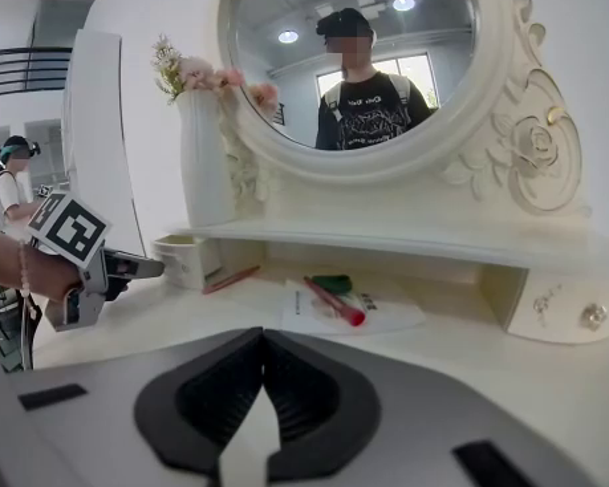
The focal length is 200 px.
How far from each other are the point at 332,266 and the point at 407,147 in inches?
8.27

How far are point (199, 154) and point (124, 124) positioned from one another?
88.7cm

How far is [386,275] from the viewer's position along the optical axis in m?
0.30

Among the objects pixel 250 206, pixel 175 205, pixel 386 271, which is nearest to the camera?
pixel 386 271

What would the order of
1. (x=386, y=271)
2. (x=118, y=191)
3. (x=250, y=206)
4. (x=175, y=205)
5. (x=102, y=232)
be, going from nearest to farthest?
1. (x=102, y=232)
2. (x=386, y=271)
3. (x=250, y=206)
4. (x=175, y=205)
5. (x=118, y=191)

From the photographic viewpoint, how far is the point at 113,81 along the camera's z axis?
0.53 m

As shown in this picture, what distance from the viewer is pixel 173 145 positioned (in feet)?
1.64

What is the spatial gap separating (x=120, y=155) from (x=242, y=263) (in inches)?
37.17

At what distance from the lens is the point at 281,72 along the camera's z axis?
269.4 cm

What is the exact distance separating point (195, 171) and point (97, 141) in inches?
34.10

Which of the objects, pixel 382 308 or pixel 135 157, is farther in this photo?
pixel 135 157

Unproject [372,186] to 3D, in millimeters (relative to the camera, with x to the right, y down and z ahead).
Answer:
(97, -80, 277)

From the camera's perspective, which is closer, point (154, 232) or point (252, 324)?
point (252, 324)

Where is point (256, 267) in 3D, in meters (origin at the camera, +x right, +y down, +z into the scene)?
(-0.087, 0.045, 0.360)

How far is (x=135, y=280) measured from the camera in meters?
0.32

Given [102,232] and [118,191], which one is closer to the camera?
[102,232]

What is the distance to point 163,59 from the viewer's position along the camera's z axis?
0.20m

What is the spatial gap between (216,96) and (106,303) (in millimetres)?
409

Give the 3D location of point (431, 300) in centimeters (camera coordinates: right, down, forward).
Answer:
(15.8, 7.0, 22.9)

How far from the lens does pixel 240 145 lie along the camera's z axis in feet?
1.13

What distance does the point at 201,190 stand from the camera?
0.29 m

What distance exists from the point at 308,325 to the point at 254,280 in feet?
0.45

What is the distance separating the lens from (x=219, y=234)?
0.27 metres
